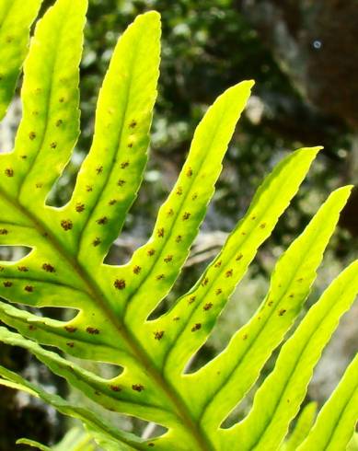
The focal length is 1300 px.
Along the camera's viewing axis, the surface at 6,278 is 24.0 cm out.
The green leaflet @ 117,144 sits 23.5 cm from the camera.
The distance between the lens and the surface at 237,95 is 22.9 cm.
The range from the camera to the surface at 120,305 is 24.6 cm.
The camera's distance to the surface at 98,155 comes out to 23.6 cm.
